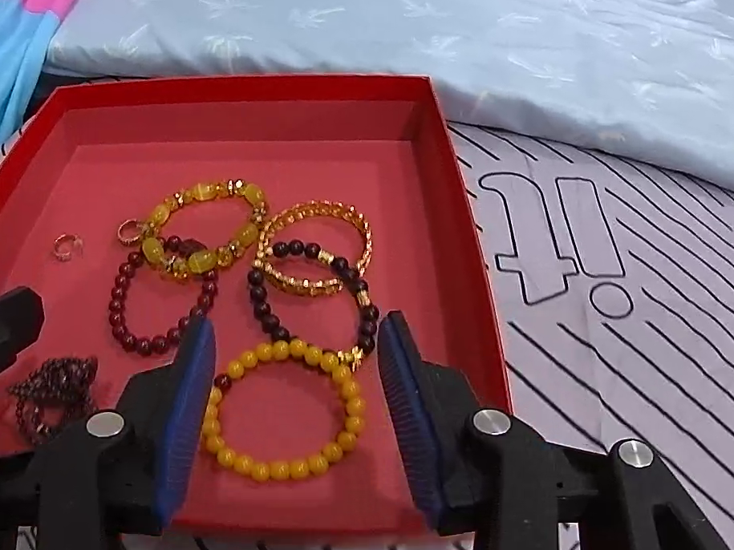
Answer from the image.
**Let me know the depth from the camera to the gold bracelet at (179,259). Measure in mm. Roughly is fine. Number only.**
234

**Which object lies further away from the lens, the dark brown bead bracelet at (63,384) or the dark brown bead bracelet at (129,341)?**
dark brown bead bracelet at (129,341)

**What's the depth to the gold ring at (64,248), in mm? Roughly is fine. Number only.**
261

